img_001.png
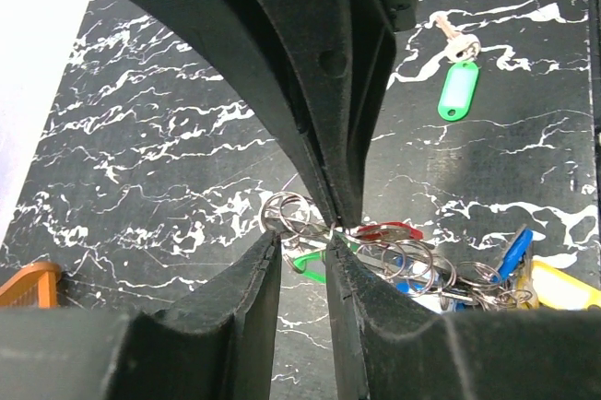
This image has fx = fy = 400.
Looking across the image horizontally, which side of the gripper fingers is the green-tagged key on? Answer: right
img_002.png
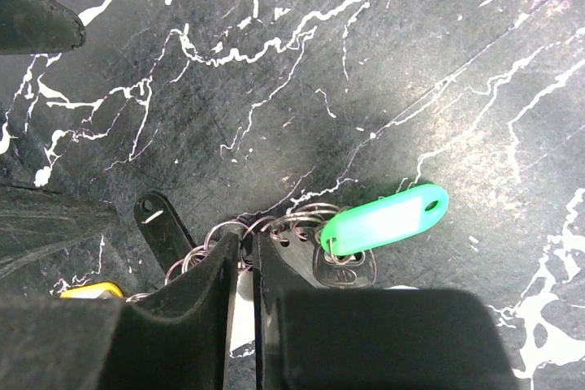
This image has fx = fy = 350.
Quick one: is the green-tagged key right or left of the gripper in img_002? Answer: right
